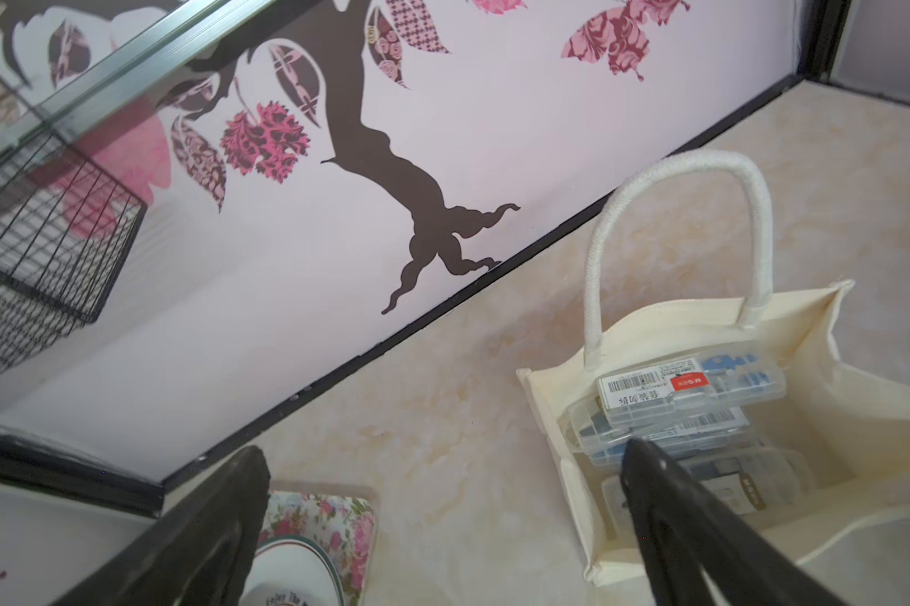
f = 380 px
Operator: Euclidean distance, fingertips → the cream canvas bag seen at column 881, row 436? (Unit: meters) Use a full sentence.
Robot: The gap from the gripper tips to the cream canvas bag seen at column 881, row 436 is around 0.31 m.
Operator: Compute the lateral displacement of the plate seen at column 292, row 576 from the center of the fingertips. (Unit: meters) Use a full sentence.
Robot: Seen from the wrist camera, the plate seen at column 292, row 576 is offset from the fingertips by 0.16 m left.
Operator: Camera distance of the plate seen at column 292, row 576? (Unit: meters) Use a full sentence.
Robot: From the lens, the plate seen at column 292, row 576 is about 0.39 m away.
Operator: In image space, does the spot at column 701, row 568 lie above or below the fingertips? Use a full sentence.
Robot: In the photo, the spot at column 701, row 568 is below the fingertips.
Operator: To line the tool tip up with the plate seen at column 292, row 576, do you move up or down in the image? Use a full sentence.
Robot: Pointing the TCP at the plate seen at column 292, row 576 means moving it in the image down.
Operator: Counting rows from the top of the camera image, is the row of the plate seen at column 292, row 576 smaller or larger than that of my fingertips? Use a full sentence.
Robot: The row number is larger for the plate seen at column 292, row 576.
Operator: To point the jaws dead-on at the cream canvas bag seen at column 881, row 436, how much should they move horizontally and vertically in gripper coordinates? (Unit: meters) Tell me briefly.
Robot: The gripper should go 0.27 m right and 0.11 m down.
